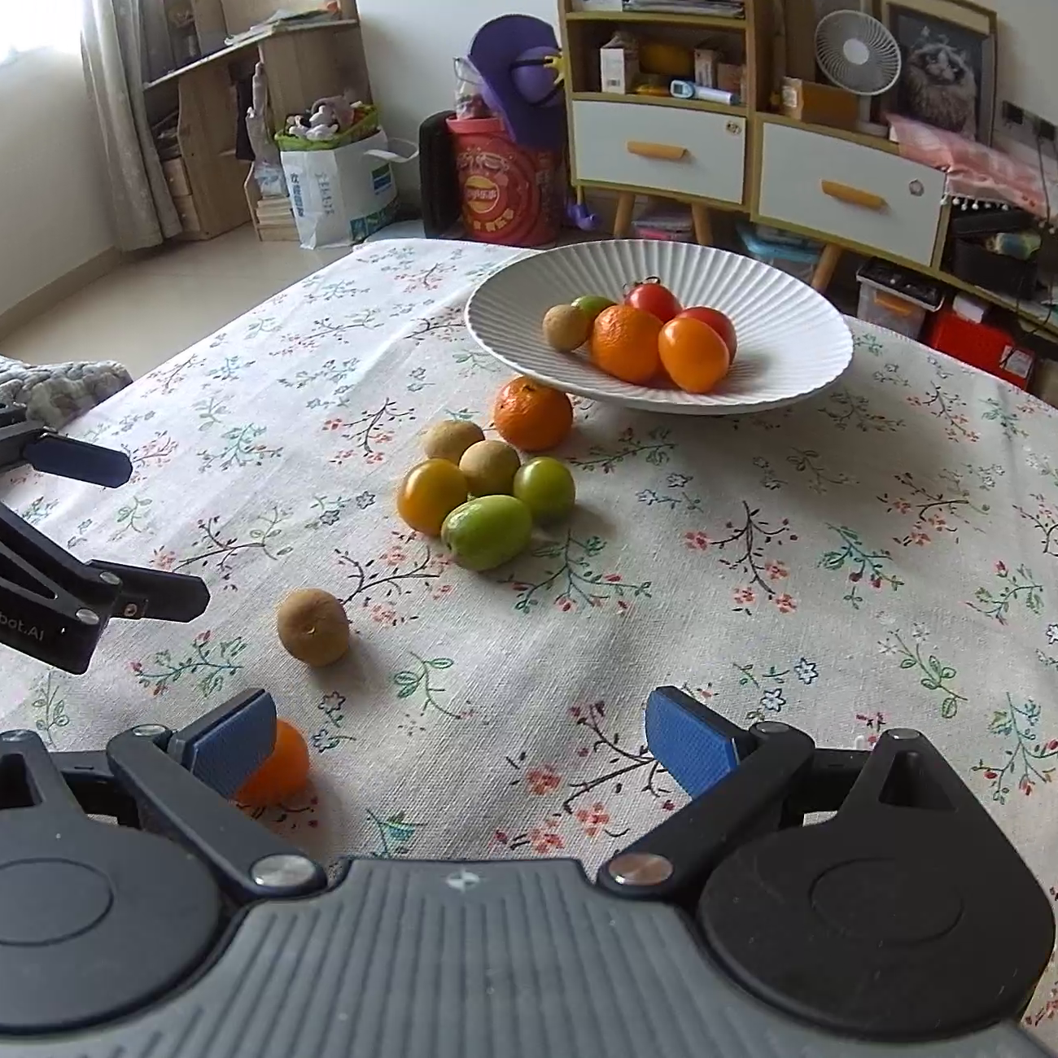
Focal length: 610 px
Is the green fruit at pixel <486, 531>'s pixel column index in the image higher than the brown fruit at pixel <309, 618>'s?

Yes.

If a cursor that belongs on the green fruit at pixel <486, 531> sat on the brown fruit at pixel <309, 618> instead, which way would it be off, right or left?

Left.

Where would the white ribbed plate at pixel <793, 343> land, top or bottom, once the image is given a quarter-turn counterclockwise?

Top.

